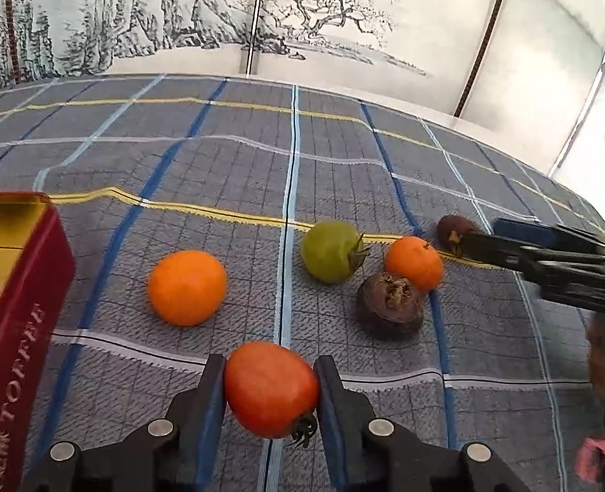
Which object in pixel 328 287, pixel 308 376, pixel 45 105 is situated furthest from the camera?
pixel 45 105

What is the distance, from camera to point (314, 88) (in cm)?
48.4

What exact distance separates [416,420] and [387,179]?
224 mm

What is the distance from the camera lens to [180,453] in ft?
0.205

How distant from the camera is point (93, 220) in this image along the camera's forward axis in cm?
18.9

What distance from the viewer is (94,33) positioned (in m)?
0.445

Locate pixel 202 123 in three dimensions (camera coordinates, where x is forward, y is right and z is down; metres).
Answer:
(0.325, -0.103, -0.132)

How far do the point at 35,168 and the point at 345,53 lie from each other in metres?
0.594

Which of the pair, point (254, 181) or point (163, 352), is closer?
point (163, 352)

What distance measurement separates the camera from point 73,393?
116mm

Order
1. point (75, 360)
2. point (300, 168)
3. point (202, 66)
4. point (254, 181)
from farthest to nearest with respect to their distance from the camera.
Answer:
point (202, 66), point (300, 168), point (254, 181), point (75, 360)

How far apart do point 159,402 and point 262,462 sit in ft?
0.176

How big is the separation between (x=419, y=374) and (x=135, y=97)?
1.427 feet

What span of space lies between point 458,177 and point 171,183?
320 millimetres

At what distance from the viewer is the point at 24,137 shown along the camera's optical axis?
0.267 meters

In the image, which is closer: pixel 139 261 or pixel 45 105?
pixel 139 261

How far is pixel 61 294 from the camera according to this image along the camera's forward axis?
14.5 centimetres

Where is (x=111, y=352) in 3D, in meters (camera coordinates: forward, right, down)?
(0.136, -0.092, 0.050)

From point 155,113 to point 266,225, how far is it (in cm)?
22.4

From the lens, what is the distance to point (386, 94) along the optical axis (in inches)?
26.31

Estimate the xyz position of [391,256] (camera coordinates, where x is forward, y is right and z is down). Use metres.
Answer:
(0.202, 0.055, 0.006)

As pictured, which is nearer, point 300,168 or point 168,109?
point 300,168

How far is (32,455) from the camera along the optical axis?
8.8cm
